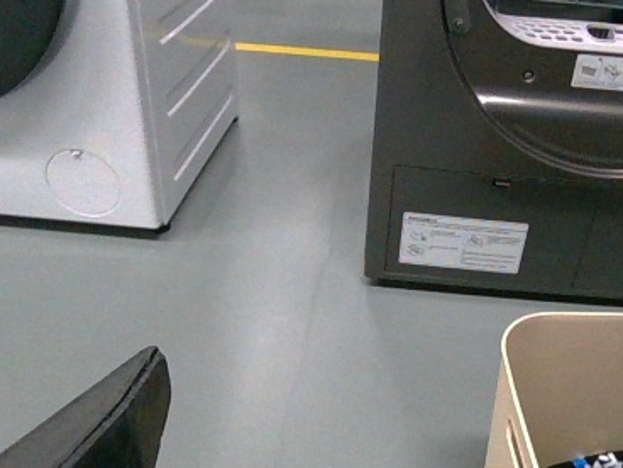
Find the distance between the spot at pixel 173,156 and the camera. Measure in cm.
108.0 centimetres

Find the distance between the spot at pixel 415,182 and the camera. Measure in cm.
90.0 centimetres

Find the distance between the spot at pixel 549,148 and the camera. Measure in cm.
84.0 centimetres

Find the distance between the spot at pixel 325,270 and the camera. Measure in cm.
101.3 centimetres

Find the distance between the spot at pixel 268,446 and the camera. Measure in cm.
72.3 centimetres

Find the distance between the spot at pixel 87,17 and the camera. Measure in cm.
92.2 centimetres

